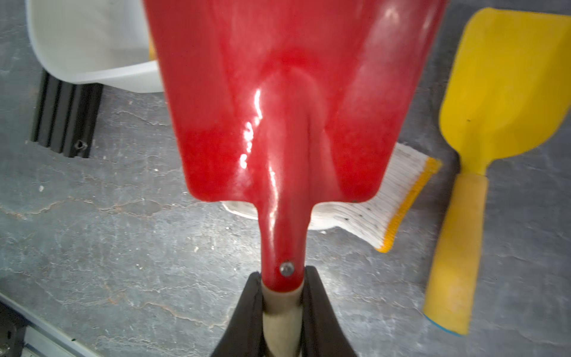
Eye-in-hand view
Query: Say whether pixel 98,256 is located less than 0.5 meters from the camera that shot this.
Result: Yes.
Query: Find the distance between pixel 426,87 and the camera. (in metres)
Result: 0.162 meters.
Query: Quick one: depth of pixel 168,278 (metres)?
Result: 0.216 meters.
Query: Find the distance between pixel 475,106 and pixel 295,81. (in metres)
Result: 0.170 meters.
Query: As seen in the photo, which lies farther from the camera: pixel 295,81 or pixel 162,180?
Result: Pixel 162,180.
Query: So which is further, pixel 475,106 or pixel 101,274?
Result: Pixel 101,274.
